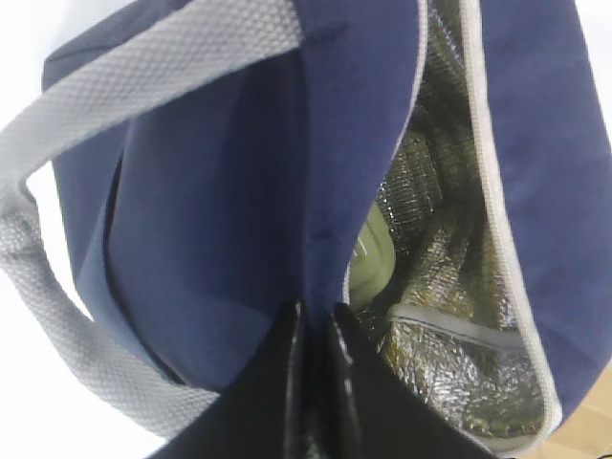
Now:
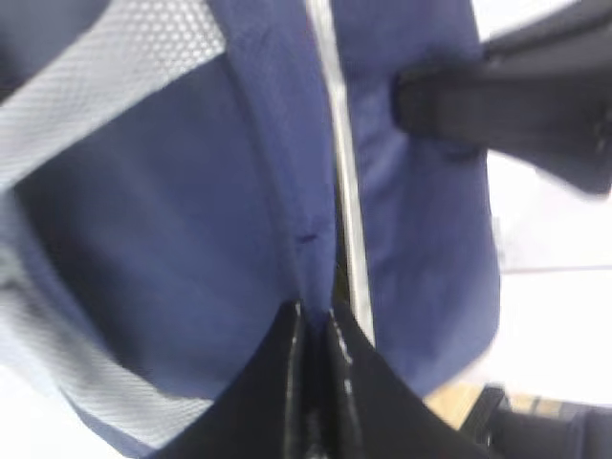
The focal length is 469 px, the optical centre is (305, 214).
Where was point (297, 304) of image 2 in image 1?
on the gripper
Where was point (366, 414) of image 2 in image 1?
on the gripper
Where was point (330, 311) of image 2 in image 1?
on the gripper
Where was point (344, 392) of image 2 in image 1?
on the gripper
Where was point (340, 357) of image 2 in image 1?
on the gripper
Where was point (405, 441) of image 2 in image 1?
on the gripper
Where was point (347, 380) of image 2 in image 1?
on the gripper
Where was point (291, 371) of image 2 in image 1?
on the gripper
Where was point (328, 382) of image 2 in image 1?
on the gripper
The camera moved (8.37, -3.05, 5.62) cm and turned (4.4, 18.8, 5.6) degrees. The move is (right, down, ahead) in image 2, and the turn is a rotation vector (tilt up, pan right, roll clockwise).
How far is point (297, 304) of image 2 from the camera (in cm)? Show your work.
Match in image 1: it moves with the camera, so can't triangulate
Depth by eye ≈ 11.2 cm
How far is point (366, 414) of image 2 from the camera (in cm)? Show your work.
Match in image 1: it moves with the camera, so can't triangulate
Depth by eye ≈ 7.1 cm
